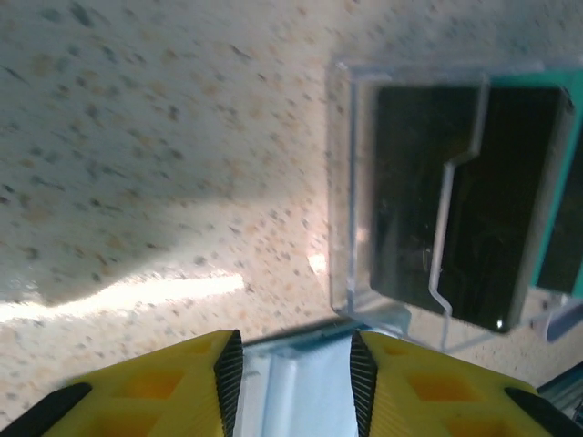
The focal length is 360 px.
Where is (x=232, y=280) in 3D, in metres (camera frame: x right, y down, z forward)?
(-0.021, 0.023, 0.129)

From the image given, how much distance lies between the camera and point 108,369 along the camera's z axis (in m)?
0.068

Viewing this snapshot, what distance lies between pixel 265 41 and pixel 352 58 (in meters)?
0.034

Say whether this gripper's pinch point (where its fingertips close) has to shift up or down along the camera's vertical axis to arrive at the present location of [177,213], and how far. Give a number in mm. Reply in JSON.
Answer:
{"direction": "up", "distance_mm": 36}

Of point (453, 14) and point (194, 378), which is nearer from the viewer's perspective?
point (194, 378)

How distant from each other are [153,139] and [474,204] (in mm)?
100

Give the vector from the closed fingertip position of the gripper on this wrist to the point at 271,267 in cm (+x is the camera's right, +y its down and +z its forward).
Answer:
(-0.9, -1.5, 4.3)

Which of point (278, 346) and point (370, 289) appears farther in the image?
point (370, 289)

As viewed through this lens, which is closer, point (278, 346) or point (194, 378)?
point (194, 378)

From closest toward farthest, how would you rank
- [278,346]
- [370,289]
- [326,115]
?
[326,115]
[278,346]
[370,289]

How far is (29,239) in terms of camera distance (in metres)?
0.091

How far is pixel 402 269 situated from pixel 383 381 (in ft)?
0.268

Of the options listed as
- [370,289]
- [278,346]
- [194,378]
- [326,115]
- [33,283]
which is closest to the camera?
[194,378]

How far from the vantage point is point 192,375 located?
2.61 inches

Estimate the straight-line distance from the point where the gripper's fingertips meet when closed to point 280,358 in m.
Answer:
0.057

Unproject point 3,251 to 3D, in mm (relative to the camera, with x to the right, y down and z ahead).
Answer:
(-73, 9, 89)

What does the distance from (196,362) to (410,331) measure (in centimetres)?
16.5

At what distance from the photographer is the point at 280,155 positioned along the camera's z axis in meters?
0.122

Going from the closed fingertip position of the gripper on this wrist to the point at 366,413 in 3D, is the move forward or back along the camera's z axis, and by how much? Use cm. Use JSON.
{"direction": "back", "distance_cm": 1.8}

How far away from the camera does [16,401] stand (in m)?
0.103

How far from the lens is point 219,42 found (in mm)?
99

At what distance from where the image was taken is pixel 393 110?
124 mm

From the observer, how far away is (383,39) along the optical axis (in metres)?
0.128

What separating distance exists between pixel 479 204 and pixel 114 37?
0.114 meters

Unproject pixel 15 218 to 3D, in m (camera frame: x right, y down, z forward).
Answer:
(-0.070, 0.000, 0.088)

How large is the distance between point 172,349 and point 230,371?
0.047 ft

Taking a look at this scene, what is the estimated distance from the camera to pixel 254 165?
0.387 ft
